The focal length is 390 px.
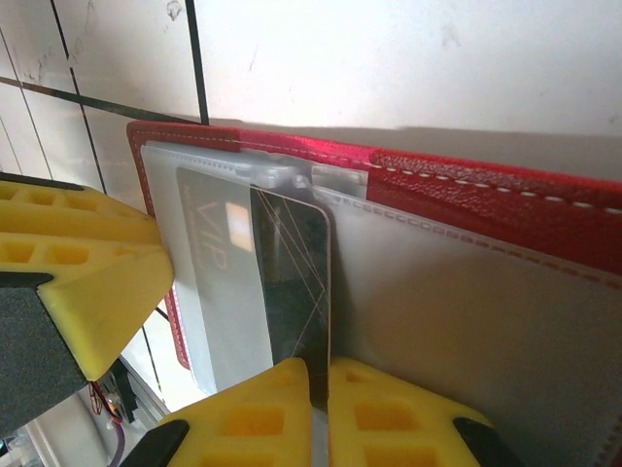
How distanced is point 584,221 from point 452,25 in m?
0.03

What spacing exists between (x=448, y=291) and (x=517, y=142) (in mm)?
26

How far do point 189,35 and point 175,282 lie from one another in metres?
0.08

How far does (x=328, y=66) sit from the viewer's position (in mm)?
72

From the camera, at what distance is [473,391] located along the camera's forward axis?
0.225 ft

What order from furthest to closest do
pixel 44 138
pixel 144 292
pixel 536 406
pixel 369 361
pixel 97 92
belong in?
pixel 44 138, pixel 97 92, pixel 144 292, pixel 369 361, pixel 536 406

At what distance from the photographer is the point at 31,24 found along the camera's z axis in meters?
0.18

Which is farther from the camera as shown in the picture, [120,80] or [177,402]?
[177,402]

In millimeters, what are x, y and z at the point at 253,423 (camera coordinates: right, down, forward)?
(-11, 35, 72)

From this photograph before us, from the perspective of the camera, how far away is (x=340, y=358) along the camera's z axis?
8.7cm

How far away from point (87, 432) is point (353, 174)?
25.53 inches

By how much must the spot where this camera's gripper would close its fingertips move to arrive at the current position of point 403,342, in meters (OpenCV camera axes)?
(0.016, -0.014, -0.018)

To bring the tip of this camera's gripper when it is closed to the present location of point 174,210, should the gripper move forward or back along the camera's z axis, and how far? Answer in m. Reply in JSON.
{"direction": "forward", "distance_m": 0.020}

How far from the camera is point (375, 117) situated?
0.07 m

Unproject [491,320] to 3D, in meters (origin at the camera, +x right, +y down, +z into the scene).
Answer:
(0.029, 0.013, 0.062)

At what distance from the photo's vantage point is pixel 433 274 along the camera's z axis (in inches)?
2.59

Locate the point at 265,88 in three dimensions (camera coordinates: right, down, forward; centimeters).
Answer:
(-1.0, -3.3, 8.5)

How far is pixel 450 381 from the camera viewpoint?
7.1 centimetres

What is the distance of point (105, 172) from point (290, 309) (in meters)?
0.14

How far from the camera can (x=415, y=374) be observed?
0.250 feet

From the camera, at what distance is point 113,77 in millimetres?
137

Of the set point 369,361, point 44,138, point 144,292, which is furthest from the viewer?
point 44,138

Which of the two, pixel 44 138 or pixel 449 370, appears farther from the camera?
pixel 44 138

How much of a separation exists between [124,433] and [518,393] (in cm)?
44.9

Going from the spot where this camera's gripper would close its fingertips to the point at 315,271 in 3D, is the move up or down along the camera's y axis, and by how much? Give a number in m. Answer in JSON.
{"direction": "up", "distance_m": 0.027}

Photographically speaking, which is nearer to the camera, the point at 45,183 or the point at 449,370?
the point at 449,370

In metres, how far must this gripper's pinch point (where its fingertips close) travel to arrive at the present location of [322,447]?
0.02
